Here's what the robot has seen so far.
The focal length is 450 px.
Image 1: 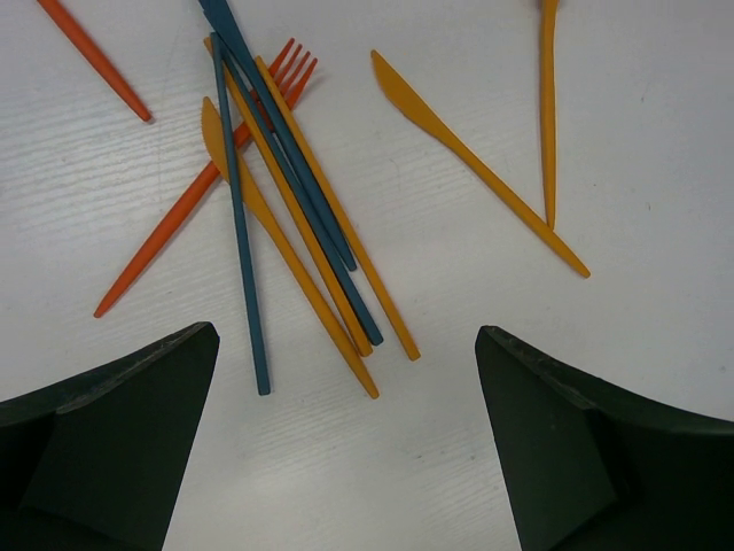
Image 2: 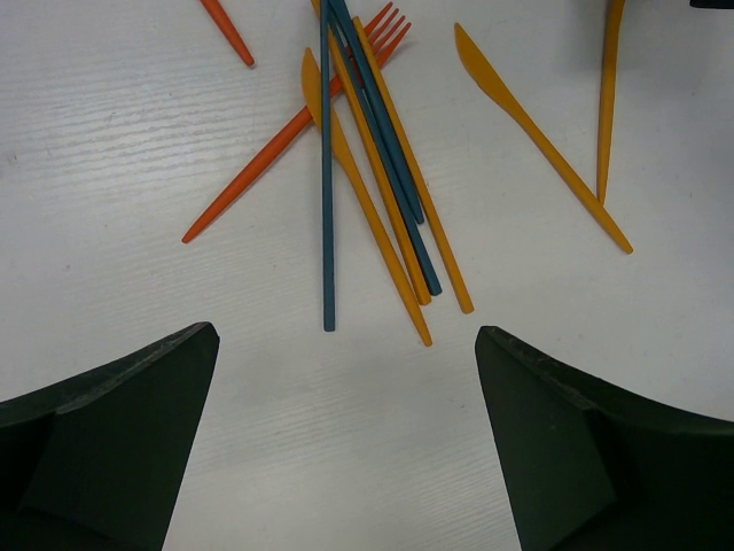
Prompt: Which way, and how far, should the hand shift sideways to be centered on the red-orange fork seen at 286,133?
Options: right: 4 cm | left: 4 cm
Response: left: 4 cm

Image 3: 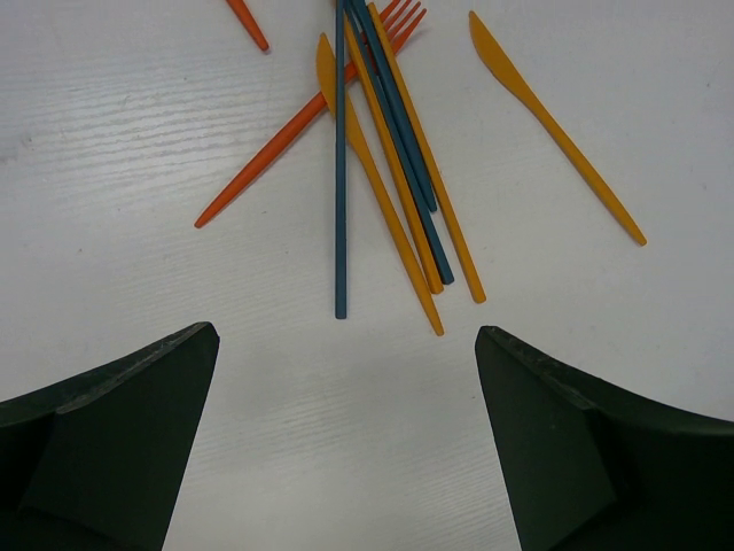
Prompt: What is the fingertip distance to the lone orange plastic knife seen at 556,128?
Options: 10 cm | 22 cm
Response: 22 cm

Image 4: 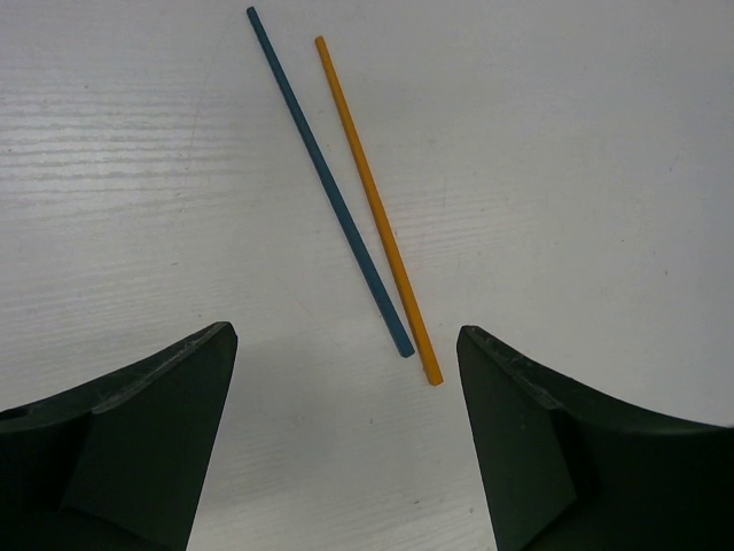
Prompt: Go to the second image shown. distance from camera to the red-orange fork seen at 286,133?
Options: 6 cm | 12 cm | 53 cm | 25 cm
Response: 25 cm

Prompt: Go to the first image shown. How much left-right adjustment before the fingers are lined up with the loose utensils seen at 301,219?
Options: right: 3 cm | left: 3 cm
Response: left: 3 cm

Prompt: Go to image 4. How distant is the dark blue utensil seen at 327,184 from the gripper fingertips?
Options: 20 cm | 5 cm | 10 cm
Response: 10 cm

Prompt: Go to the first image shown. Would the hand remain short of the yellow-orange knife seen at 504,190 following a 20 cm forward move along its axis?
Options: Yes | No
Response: No

